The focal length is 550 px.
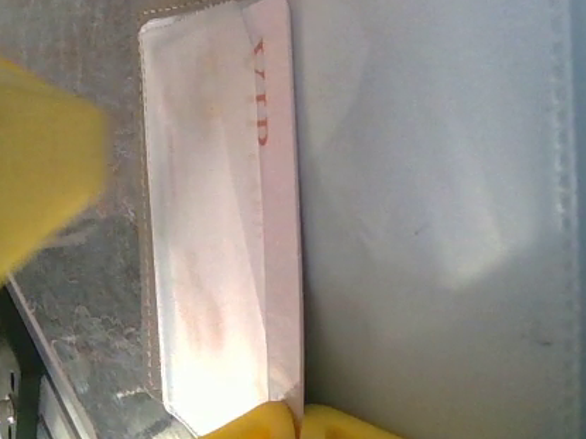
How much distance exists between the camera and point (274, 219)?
0.094 metres

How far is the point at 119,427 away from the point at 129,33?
12.9cm

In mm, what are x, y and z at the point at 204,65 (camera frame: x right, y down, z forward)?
(-18, -30, 110)

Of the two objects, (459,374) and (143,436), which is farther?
(143,436)

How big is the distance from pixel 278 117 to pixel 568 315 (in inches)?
2.07

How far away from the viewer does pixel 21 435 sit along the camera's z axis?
272 millimetres

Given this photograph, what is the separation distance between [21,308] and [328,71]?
0.249 metres

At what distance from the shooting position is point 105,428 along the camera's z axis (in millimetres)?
200

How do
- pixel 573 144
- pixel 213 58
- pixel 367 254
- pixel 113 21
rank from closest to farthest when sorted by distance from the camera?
pixel 573 144 → pixel 367 254 → pixel 213 58 → pixel 113 21

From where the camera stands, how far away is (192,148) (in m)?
0.115

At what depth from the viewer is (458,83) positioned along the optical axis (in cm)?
6.9

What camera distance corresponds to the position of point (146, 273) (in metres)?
0.161

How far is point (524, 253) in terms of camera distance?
6.4cm

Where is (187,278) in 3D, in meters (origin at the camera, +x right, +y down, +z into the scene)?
(-0.024, 0.013, 0.125)

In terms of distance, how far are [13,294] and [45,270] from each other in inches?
2.54

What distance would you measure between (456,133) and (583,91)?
0.049 feet

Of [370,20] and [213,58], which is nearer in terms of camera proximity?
[370,20]

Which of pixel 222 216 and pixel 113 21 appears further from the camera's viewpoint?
pixel 113 21

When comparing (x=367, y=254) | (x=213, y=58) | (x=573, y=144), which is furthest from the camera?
(x=213, y=58)

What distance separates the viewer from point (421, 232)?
74 mm

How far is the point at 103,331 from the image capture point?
191 mm

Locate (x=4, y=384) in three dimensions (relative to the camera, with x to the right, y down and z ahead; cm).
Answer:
(-14.6, 8.4, 27.9)
